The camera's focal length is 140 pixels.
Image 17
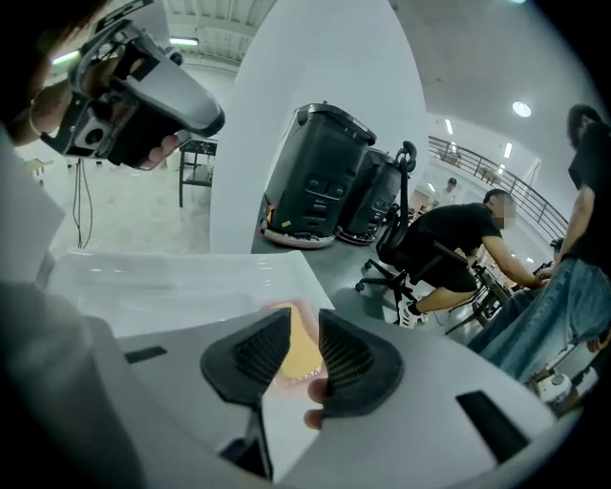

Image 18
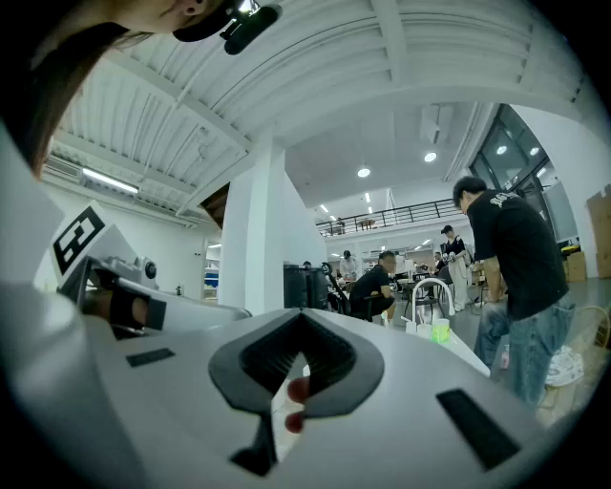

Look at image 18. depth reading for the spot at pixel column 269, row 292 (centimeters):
102.7
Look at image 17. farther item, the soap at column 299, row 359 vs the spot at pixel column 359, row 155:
spot at pixel column 359, row 155
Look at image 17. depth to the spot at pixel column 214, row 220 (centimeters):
63.7
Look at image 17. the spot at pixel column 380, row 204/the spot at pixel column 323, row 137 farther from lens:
spot at pixel column 380, row 204
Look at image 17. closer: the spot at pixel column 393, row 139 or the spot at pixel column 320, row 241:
spot at pixel column 320, row 241
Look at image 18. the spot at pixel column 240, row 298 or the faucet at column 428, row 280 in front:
faucet at column 428, row 280
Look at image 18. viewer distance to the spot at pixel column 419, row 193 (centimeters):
521.2
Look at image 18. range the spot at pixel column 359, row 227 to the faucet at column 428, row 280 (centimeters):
670.5
